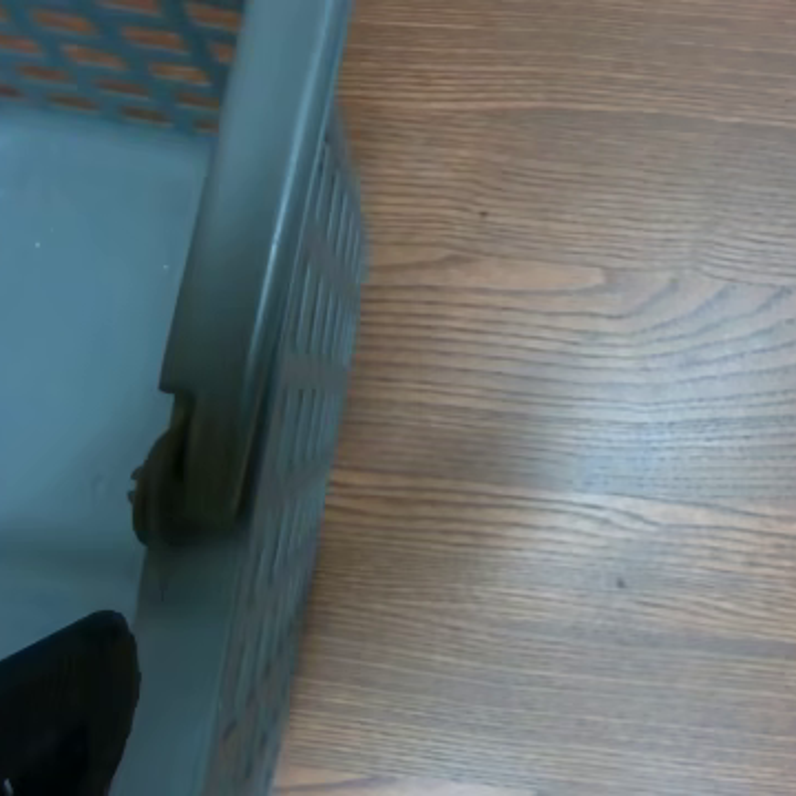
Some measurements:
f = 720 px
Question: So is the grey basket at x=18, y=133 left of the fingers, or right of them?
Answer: left

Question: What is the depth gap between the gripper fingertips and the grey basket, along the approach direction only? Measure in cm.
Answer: roughly 33.8 cm

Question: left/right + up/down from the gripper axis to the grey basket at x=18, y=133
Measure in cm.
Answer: 26.5 cm left; 3.2 cm up

